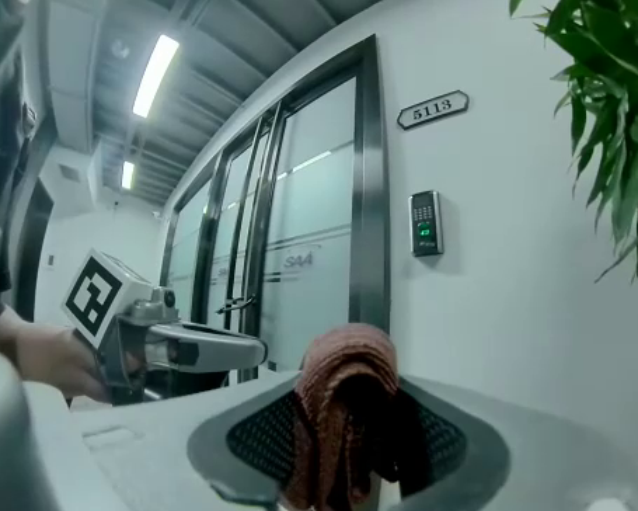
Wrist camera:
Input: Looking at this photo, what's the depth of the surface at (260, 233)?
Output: From the look of it, the surface at (260, 233) is 47.4 inches from the camera.
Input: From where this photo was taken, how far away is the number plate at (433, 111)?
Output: The number plate at (433, 111) lies at roughly 24.0 inches from the camera.
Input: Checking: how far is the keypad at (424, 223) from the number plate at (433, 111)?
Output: The distance separating the keypad at (424, 223) and the number plate at (433, 111) is roughly 17.8 inches.
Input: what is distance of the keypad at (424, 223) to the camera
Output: The photo places the keypad at (424, 223) at a depth of 21.1 inches.
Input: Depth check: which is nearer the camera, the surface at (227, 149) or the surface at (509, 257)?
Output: Of the surface at (227, 149) and the surface at (509, 257), the shallower in depth is the surface at (509, 257).
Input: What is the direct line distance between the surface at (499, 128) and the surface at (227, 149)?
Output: The direct distance between the surface at (499, 128) and the surface at (227, 149) works out to 89.6 inches.
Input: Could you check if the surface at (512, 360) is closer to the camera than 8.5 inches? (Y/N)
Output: N
